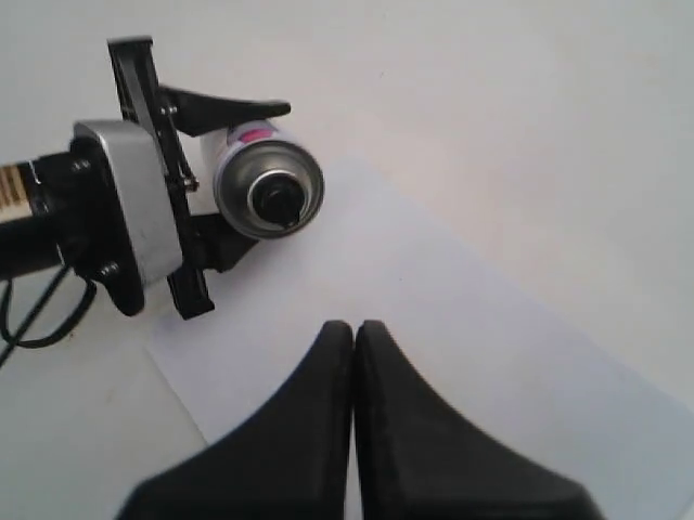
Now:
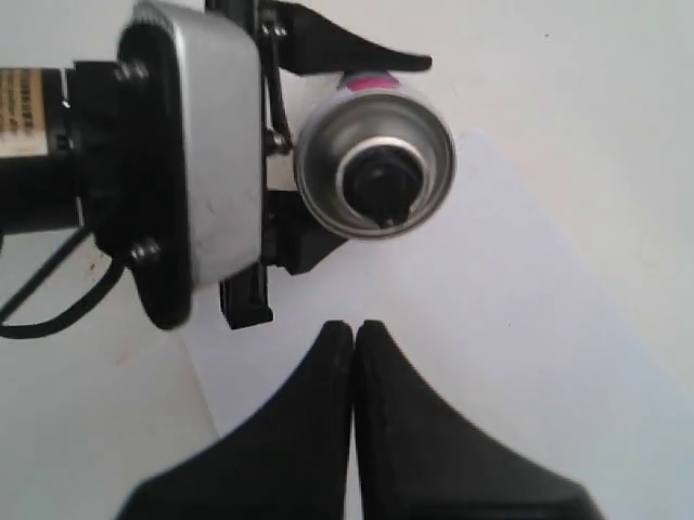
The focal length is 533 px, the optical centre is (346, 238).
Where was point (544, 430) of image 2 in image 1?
[442, 350]
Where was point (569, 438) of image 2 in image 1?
[460, 350]
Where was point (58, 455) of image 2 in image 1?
[68, 490]
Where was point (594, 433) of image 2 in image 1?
[477, 342]
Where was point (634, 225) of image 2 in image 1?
[475, 189]
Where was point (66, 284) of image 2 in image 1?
[51, 353]
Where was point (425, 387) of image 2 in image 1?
on the gripper
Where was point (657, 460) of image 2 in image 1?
[524, 348]
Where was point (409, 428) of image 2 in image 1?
on the gripper
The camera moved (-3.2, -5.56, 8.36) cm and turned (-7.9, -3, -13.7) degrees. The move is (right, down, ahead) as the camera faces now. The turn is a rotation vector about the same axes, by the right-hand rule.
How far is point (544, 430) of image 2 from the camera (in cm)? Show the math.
Match in image 1: (442, 350)
Lens distortion: small
Corrected for the turn = (442, 350) rotated by (7.9, 3, 13.7) degrees = (448, 299)
Disparity in y = 299 - 430 = -131 px
Pixels from centre = 299 - 238 = 61 px
Depth = (focal length * move down - pixels from centre * move ahead) / disparity = (533 * (-5.56) - 61 * 8.36) / (-131) = (-2963.48 - 509.96) / (-131) = -3473.44 / (-131) = 26.5 cm
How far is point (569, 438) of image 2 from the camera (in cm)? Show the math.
Match in image 1: (460, 350)
Lens distortion: small
Corrected for the turn = (460, 350) rotated by (7.9, 3, 13.7) degrees = (465, 303)
Disparity in y = 303 - 438 = -135 px
Pixels from centre = 303 - 238 = 65 px
Depth = (focal length * move down - pixels from centre * move ahead) / disparity = (533 * (-5.56) - 65 * 8.36) / (-135) = (-2963.48 - 543.4) / (-135) = -3506.88 / (-135) = 26.0 cm
